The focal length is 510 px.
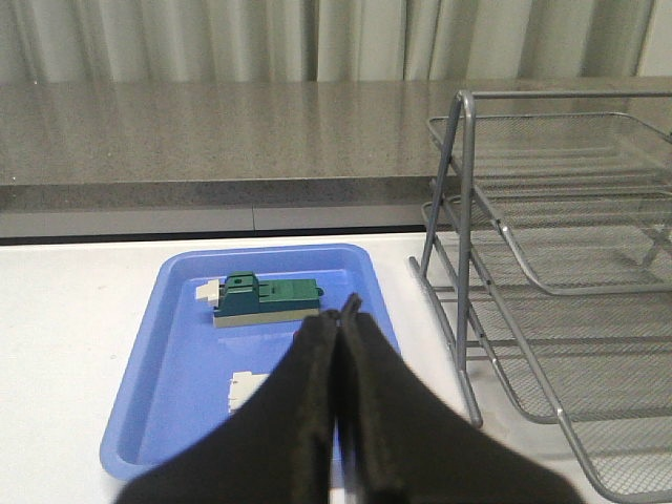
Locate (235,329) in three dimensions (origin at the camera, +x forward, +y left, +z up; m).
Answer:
(0.572, 0.112, -0.112)

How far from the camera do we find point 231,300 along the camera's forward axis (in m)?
0.559

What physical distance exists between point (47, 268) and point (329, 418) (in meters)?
0.709

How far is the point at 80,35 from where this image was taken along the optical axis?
116.4cm

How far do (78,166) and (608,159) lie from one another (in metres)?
0.700

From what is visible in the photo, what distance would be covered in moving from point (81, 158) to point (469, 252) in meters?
0.601

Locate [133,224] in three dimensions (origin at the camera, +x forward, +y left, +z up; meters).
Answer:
(0.737, 0.289, 0.006)

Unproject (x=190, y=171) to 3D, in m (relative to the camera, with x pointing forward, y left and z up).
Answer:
(0.731, 0.207, 0.081)

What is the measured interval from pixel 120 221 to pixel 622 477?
657 millimetres

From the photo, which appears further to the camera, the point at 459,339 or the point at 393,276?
the point at 393,276

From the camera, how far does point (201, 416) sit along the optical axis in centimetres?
46.9

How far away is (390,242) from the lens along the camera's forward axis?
742mm

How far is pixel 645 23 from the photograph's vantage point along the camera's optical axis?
1202 mm

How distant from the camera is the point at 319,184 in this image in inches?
28.37

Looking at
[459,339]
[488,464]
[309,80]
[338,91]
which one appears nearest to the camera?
[488,464]

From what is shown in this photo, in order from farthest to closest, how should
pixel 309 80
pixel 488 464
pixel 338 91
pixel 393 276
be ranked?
pixel 309 80
pixel 338 91
pixel 393 276
pixel 488 464

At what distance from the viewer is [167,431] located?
17.92 inches

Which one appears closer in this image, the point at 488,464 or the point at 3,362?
the point at 488,464

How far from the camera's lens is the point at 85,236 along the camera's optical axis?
2.435ft

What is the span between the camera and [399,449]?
0.067 metres

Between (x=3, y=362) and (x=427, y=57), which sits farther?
(x=427, y=57)

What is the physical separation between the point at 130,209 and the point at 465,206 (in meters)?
0.482
